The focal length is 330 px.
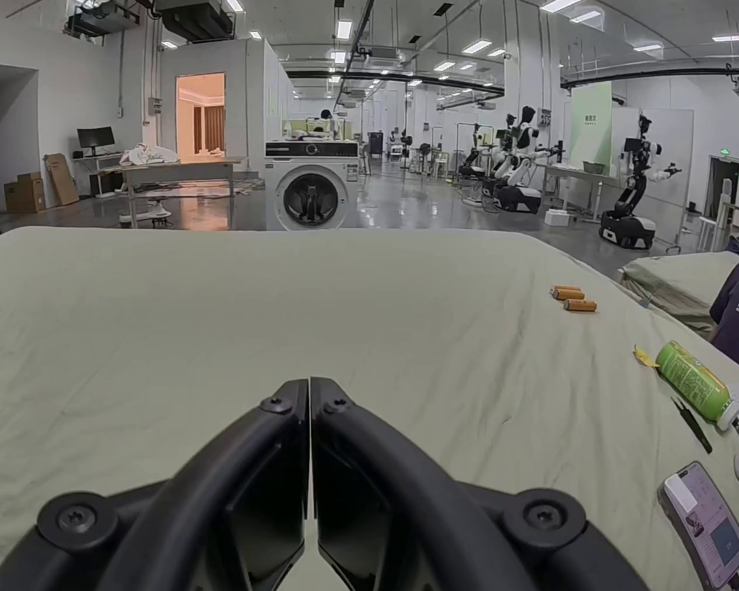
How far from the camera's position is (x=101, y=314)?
0.45m

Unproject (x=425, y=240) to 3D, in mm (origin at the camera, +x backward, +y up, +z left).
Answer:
(-957, 156, -168)

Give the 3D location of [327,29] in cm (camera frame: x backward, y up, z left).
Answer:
(-658.2, 679.4, 85.7)

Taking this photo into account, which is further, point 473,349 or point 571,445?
point 473,349

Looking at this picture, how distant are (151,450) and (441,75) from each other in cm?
913.6

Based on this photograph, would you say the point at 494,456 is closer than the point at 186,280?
Yes

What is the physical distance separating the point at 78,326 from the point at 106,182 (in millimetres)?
6065

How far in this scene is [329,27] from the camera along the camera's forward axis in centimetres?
659.3

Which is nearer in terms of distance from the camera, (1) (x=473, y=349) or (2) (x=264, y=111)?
(1) (x=473, y=349)

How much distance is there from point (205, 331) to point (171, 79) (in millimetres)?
7469

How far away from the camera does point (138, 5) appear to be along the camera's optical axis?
343.4cm

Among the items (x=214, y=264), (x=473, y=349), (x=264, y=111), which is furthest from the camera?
(x=264, y=111)

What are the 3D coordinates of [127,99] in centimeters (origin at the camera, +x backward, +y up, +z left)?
(-442.9, 369.7, 467.5)

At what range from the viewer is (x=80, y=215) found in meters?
3.21

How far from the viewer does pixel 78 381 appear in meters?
0.31

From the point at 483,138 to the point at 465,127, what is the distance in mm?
520

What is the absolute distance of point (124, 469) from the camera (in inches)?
9.11

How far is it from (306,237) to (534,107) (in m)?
7.02

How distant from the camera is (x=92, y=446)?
238 millimetres

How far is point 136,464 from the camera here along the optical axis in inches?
9.49

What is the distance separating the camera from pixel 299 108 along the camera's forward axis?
699.3 cm

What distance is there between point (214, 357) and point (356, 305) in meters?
0.26

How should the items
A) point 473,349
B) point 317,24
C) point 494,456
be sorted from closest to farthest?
point 494,456 < point 473,349 < point 317,24
